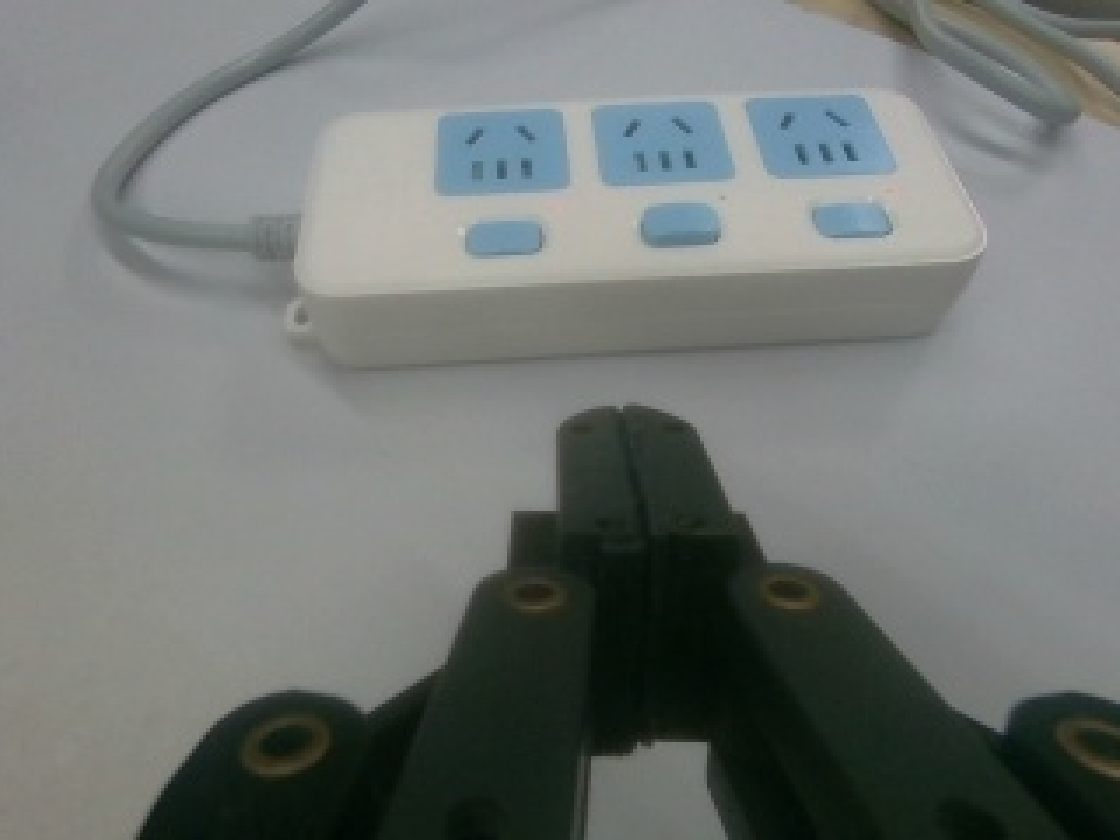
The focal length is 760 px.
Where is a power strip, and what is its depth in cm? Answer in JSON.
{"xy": [565, 229], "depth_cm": 18.6}
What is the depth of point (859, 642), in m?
0.064
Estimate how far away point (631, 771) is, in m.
0.145
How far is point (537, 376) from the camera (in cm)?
19.8
